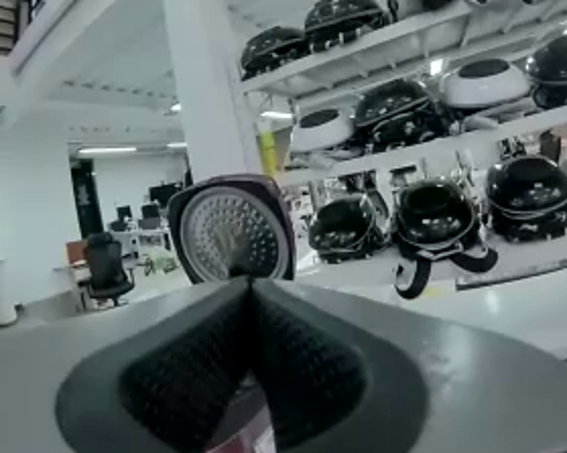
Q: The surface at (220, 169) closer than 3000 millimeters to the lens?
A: yes
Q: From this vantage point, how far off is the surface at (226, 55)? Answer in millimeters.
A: The surface at (226, 55) sits about 1239 millimeters away.
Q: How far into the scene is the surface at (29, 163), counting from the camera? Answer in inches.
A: Approximately 136.1 inches.
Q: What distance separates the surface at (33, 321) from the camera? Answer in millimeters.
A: Roughly 3340 millimeters from the viewpoint.
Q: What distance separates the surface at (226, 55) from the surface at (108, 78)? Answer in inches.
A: Around 102.8 inches, point to point.
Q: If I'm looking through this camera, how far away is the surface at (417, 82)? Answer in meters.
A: It's roughly 1.042 meters from the lens.
